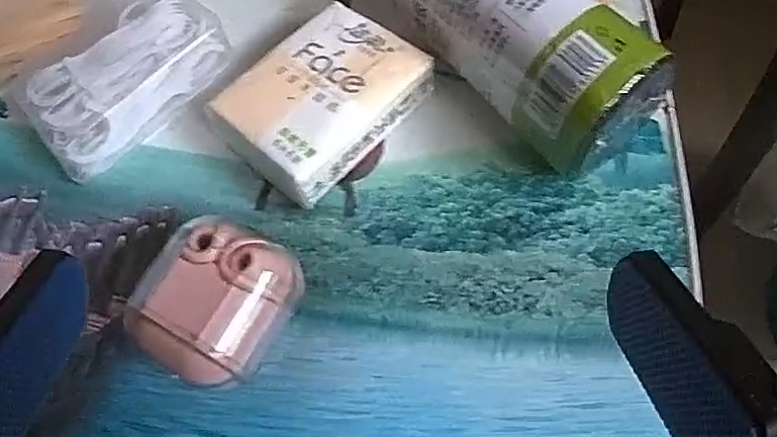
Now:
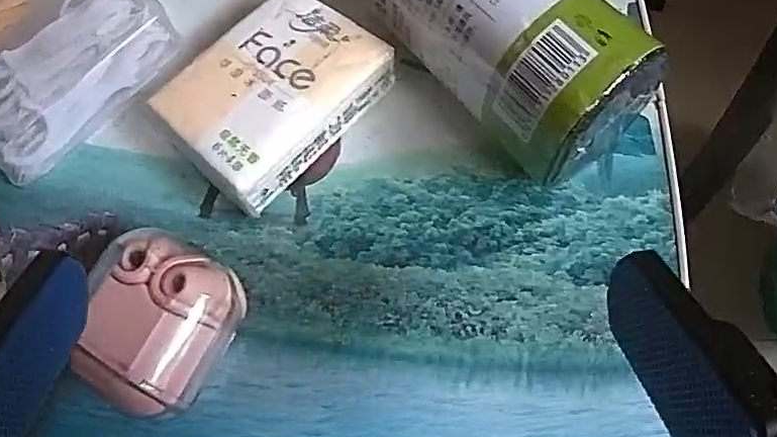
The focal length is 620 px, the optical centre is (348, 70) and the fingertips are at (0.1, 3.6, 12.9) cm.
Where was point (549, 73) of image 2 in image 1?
[573, 76]
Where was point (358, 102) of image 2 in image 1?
[400, 106]
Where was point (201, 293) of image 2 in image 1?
[265, 270]
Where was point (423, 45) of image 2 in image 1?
[460, 55]
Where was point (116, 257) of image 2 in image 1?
[184, 241]
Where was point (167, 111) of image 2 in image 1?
[228, 112]
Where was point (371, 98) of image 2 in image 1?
[411, 103]
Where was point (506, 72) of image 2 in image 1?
[535, 76]
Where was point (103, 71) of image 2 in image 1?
[162, 77]
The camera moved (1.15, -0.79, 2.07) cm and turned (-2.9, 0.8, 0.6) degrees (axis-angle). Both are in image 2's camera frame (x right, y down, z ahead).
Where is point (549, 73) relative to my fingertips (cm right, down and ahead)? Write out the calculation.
Same point in image 1: (573, 76)
Lens distortion: small
Without the rotation = (573, 76) rotated by (2.9, -0.8, -0.6) degrees = (563, 42)
Shift in y = 42 - 73 = -31 px
Pixels from centre = 42 - 70 = -28 px
Depth = (focal length * move down - pixels from centre * move ahead) / shift = (620 * (-0.79) - (-28) * 2.07) / (-31) = (-489.8 - (-57.96)) / (-31) = -431.84 / (-31) = 13.9 cm
Right of the camera: about 4.7 cm
Down from the camera: about 0.1 cm
Offset = (right, down, depth) - fingertips = (4.7, 0.1, 13.9) - (0.1, 3.6, 12.9) = (4.6, -3.5, 1.0) cm
Would closing now pinch that exact spot? no
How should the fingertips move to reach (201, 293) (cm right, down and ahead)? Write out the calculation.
Same point in image 1: (265, 270)
Lens distortion: too large to triangulate
Estimated depth: about 13.6 cm
Right of the camera: about -3.4 cm
Down from the camera: about 5.2 cm
Offset = (right, down, depth) - fingertips = (-3.4, 5.2, 13.6) - (0.1, 3.6, 12.9) = (-3.5, 1.6, 0.7) cm
Would closing now pinch that exact spot? maybe
